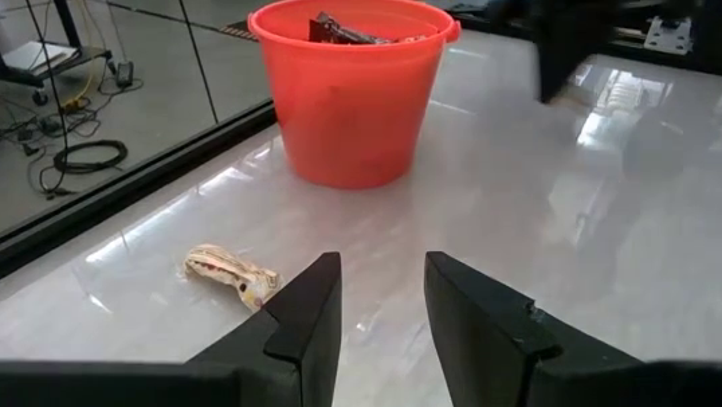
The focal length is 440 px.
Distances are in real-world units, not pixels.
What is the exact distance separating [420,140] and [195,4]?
416.2 cm

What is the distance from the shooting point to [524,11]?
0.412m

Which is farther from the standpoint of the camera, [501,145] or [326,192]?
[501,145]

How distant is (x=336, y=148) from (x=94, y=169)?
1.885m

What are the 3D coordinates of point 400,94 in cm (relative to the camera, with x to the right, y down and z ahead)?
(2.8, -7.9, 31.7)

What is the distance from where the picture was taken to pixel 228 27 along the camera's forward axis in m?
3.357

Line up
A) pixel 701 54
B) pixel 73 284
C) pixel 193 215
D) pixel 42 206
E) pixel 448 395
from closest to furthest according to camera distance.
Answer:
1. pixel 448 395
2. pixel 73 284
3. pixel 193 215
4. pixel 701 54
5. pixel 42 206

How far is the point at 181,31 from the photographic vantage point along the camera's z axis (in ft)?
11.166

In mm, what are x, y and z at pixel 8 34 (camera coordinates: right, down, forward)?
(-2279, -1094, 2688)

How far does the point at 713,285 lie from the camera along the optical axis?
11.64 inches

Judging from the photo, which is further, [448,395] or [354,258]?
[354,258]

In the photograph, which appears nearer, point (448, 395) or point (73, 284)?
point (448, 395)

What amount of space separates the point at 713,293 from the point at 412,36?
0.925 feet

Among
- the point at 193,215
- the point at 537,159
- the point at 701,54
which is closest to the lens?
the point at 193,215

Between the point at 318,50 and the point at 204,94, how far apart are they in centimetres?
244.3

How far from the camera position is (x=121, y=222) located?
32.5cm

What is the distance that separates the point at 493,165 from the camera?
409mm

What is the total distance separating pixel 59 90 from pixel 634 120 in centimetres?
288.9

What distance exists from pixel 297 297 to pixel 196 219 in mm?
279

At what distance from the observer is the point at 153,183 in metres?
0.357

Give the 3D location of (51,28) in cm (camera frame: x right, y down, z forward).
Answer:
(-202.2, -114.0, 272.8)

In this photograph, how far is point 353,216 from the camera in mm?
342

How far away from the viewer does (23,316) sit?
0.253 metres
